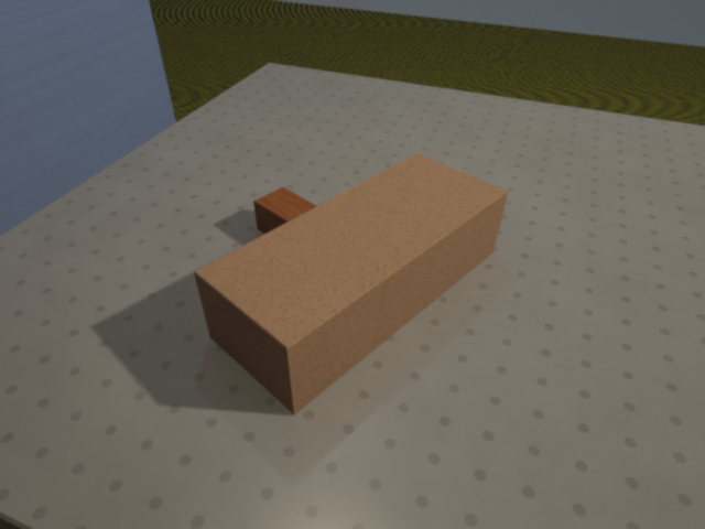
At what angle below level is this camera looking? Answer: 40°
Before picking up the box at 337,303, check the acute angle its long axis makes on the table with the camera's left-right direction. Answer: 46°
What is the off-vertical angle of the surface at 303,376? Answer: 0°
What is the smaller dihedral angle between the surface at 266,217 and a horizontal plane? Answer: 90°
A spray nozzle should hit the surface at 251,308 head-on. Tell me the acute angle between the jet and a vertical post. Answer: 0°
